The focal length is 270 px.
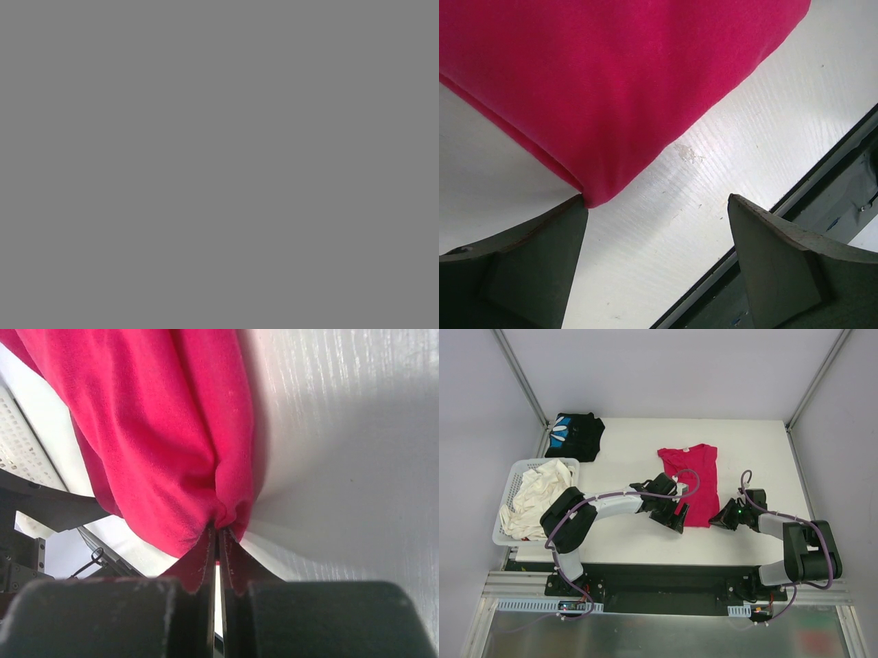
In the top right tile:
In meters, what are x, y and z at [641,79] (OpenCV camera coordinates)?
(-0.009, -0.041, 0.122)

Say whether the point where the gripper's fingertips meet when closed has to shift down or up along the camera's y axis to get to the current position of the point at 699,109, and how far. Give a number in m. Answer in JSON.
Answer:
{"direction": "up", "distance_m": 0.047}

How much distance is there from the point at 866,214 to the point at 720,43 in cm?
31.9

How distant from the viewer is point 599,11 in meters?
0.105

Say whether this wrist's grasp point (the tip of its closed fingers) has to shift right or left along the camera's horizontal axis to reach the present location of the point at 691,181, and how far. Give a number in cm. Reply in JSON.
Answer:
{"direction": "right", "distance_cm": 2.3}

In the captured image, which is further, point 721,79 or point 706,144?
point 706,144

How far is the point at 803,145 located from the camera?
222mm

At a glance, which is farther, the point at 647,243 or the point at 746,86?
the point at 647,243

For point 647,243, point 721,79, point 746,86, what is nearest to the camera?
point 721,79

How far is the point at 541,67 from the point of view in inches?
4.16

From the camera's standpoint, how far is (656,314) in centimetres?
23.7

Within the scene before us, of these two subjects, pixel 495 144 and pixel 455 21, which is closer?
pixel 455 21

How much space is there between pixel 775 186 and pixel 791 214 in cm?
5.5

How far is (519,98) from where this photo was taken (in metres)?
0.108

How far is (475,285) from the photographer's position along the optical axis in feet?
0.197

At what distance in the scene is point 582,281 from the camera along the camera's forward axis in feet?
0.597

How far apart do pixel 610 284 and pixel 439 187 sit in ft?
0.407

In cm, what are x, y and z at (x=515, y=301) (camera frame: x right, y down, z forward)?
(-4.1, 3.8, 7.6)

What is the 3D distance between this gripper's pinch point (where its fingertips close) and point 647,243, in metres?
0.057

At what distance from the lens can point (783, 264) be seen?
8.4 cm

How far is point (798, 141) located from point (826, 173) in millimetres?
77

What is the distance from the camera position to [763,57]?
138 millimetres

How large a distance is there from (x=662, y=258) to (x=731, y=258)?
0.081 meters

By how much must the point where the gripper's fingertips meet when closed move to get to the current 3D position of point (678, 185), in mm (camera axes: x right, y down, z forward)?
(14, -6, 32)

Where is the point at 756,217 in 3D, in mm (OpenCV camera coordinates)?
(39, 19, 108)

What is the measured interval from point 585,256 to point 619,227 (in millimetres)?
29

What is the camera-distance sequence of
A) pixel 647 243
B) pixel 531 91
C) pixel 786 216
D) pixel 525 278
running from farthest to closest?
pixel 786 216 > pixel 647 243 > pixel 531 91 > pixel 525 278
